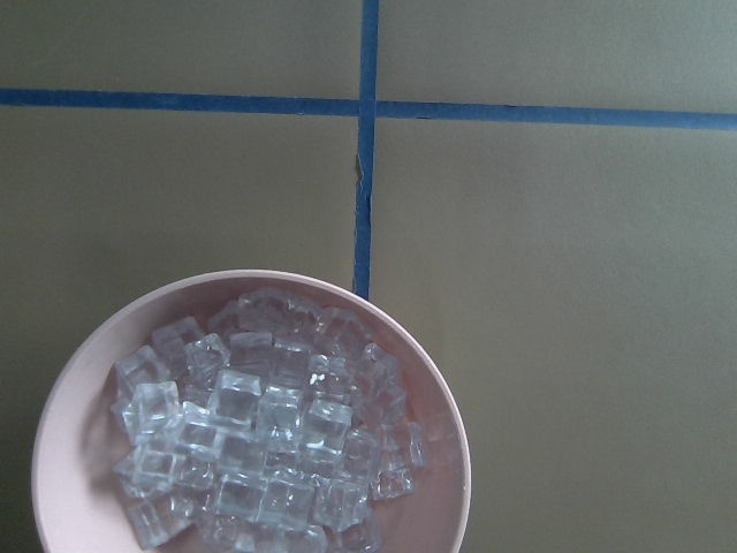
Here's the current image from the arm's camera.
> What's the camera's distance to the pink bowl at (451, 430) (inches)? Round it.
about 10 in
> distance from camera to pixel (268, 75) (inches)? Round it.
about 13 in
> What depth does the camera see pixel (127, 232) at (inches)? Round it.
about 13 in
